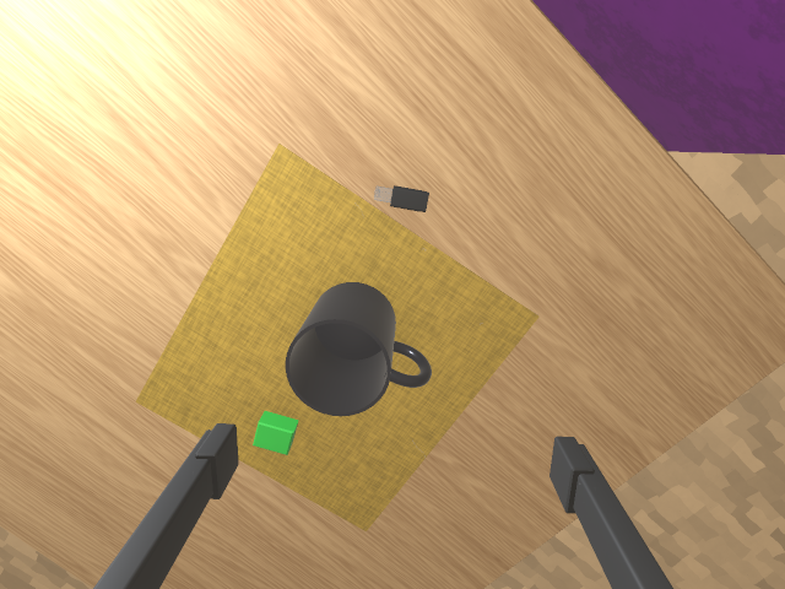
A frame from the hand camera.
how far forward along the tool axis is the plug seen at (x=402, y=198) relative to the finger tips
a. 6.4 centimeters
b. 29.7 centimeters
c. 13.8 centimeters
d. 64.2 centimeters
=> b
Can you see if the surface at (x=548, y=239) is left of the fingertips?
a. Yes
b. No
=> b
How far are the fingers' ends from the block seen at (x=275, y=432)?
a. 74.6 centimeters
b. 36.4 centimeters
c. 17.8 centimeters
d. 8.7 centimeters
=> b
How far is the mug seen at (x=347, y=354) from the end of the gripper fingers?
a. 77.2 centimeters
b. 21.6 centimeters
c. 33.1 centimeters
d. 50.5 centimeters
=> c
